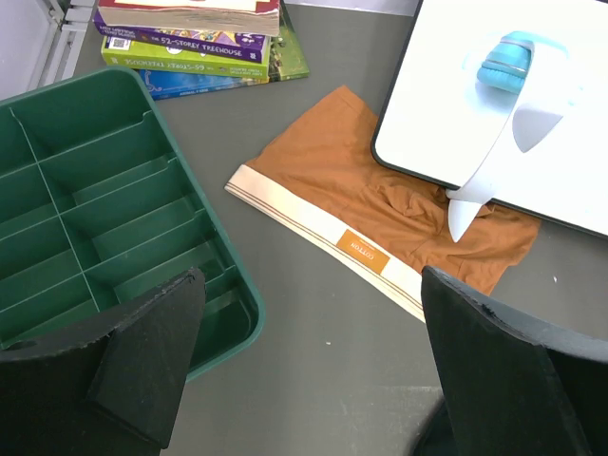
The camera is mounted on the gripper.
Is the gripper going to be short of the teal headphones located at (505,66) even after moving 20 centimeters in the direction it points? Return a boolean.
=> true
Which way to the teal headphones located at (505,66) from the tool tip, left or right?
=> right
The gripper needs to line up with the mustard-tan briefs located at (362,181); what side-to-side move does that take in cm? A rough figure will do.
=> right by 6
In the approach direction, what's the distance between the fingertips and the whiteboard located at (456,85) in cm? A rough figure will do. Digits only.
=> 33
how far sideways is the whiteboard located at (456,85) from the tool tip
Give it in cm. A rough figure will do.
=> right by 17
Along the approach direction, how far must the gripper still advance to reach the mustard-tan briefs located at (362,181) in cm? A rough figure will do. Digits only.
=> 24
